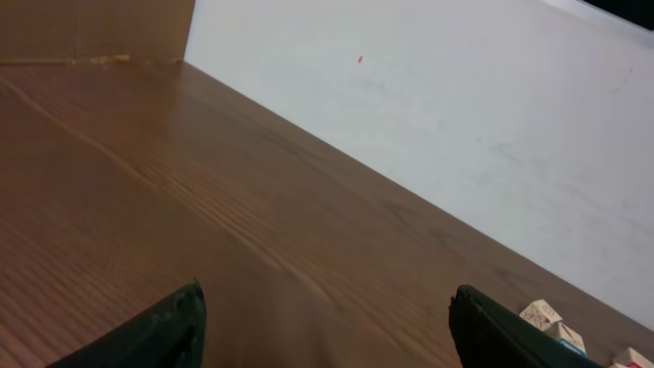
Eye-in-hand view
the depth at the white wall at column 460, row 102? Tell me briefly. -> The camera is 21.7 inches from the white wall at column 460, row 102.
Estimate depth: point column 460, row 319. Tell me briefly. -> I'd say 3.5 inches.
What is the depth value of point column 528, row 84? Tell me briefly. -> 20.1 inches, roughly.
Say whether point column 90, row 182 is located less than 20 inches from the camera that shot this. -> yep
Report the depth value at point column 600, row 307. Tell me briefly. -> 21.8 inches, roughly.
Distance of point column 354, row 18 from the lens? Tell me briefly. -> Point column 354, row 18 sits about 22.2 inches away.
